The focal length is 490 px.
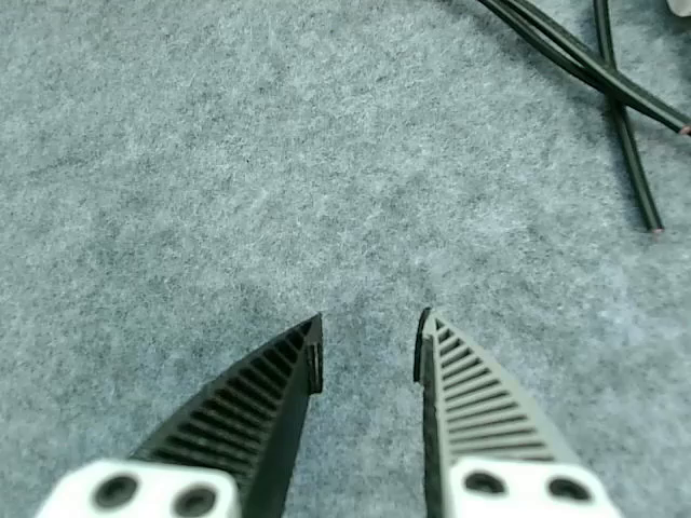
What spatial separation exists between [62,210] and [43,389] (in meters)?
0.068

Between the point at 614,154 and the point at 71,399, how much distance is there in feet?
0.641

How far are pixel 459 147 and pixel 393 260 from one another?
4.4cm

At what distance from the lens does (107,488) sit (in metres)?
0.071

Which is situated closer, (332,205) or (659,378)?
(659,378)

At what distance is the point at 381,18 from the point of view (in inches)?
7.13

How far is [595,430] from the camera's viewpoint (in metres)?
0.132

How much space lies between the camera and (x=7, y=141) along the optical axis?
0.209m

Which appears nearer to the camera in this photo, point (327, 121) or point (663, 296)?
point (663, 296)

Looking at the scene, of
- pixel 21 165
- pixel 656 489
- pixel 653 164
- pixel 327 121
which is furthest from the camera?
pixel 21 165

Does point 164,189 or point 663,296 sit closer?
point 663,296

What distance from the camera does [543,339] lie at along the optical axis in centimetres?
14.1

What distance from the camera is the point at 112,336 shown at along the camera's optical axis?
17.2cm

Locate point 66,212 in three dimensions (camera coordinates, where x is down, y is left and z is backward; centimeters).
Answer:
(-1.8, 10.9, -19.2)

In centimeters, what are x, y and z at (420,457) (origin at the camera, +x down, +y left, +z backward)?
(5.7, -2.1, -13.9)

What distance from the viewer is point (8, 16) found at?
0.231 meters

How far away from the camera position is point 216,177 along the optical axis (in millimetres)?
179

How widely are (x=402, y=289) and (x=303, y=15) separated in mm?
115

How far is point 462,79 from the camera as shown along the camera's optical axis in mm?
167

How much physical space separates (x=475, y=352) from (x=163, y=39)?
0.595 feet

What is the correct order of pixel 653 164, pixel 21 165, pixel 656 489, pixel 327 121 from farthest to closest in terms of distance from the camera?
pixel 21 165
pixel 327 121
pixel 653 164
pixel 656 489

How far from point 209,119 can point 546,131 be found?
121 mm

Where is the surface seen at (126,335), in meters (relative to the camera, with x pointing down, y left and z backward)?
(0.027, 0.076, -0.171)
